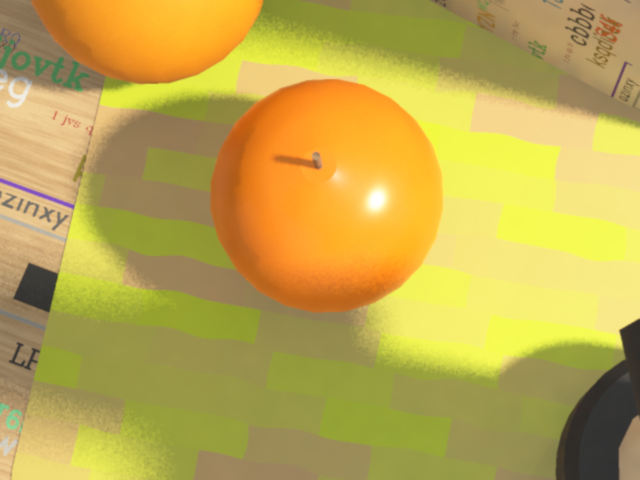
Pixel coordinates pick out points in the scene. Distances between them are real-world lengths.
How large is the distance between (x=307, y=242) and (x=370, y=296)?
0.031 metres

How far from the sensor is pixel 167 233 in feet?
1.541

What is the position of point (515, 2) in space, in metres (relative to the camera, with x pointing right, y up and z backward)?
(0.064, 0.078, -0.441)

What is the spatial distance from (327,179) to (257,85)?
93mm

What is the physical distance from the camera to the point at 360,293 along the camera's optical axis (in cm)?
41.5

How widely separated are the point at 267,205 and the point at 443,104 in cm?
9.9

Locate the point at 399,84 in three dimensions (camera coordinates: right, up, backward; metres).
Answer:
(0.028, 0.055, -0.476)

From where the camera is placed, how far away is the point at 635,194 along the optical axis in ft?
1.510

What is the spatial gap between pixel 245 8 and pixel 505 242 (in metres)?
0.118

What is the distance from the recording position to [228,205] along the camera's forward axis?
1.351 ft

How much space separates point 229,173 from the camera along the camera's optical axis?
412 mm

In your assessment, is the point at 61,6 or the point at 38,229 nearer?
the point at 61,6

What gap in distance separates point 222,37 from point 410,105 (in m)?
0.075

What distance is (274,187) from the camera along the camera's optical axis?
1.316ft

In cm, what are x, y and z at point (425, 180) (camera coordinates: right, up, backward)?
(3.2, 1.8, -41.2)

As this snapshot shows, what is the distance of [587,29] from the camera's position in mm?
429

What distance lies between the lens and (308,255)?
1.319 ft

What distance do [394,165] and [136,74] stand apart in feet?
0.316

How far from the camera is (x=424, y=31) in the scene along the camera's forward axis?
1.574 ft

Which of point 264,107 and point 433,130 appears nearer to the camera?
point 264,107
